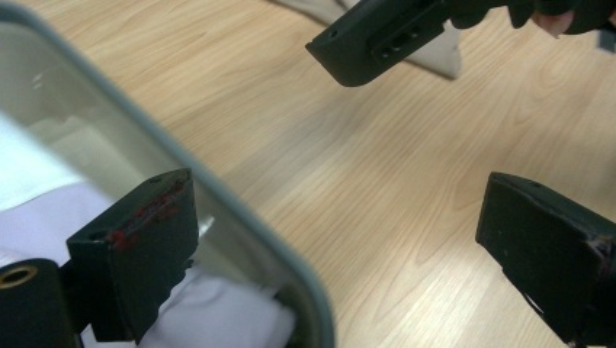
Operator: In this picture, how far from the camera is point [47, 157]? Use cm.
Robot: 15.1 centimeters
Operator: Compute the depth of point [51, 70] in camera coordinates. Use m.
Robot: 0.205 meters
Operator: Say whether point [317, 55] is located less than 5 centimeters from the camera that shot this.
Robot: no
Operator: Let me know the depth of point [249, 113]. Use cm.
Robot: 26.8 centimeters
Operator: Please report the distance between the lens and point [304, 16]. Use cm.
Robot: 34.6 centimeters
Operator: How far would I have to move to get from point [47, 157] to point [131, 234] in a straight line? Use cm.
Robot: 12.9 centimeters
